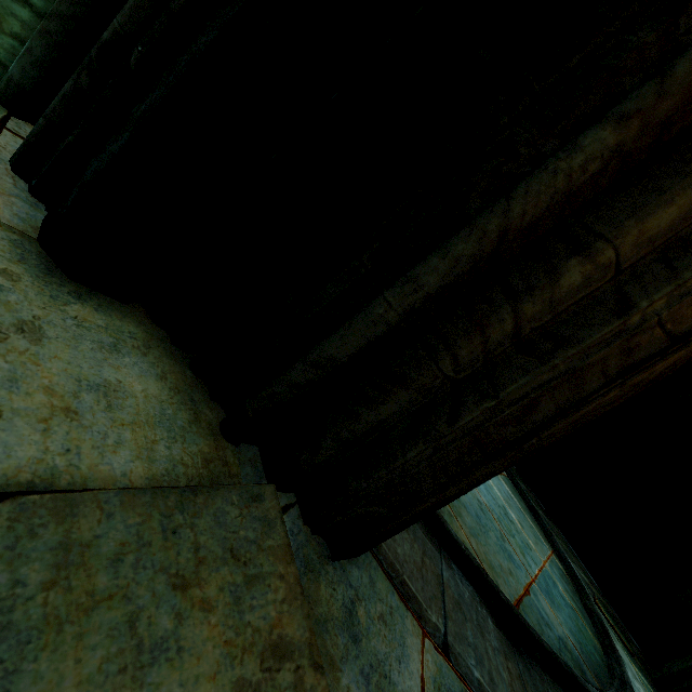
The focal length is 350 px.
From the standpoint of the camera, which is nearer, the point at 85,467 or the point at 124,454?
the point at 85,467

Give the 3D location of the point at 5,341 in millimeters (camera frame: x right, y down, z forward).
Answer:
(-747, -11, 760)

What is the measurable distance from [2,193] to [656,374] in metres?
2.02

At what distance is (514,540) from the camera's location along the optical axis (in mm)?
4289

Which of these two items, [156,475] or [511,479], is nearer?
[156,475]

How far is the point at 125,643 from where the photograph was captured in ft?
1.77

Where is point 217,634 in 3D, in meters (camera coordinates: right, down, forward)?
(-0.23, 0.53, 0.63)

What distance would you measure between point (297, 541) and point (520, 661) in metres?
1.84

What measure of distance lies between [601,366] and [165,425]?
1.25 m

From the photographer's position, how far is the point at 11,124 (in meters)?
1.30

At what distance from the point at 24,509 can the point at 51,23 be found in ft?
5.36

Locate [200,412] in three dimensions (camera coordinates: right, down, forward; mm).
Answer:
(-466, 213, 1109)

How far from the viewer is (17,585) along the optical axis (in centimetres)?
50

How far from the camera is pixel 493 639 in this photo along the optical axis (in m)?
1.87

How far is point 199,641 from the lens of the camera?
0.60m

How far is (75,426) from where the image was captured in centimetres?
76

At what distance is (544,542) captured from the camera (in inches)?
251

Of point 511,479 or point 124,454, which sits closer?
point 124,454

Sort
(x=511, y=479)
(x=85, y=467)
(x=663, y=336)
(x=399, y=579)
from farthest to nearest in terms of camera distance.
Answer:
(x=511, y=479)
(x=399, y=579)
(x=663, y=336)
(x=85, y=467)

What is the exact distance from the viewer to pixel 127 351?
3.35 ft

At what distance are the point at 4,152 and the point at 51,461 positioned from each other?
1.16 metres

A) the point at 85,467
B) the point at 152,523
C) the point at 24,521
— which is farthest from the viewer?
the point at 85,467

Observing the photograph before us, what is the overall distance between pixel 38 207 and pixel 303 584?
4.85ft
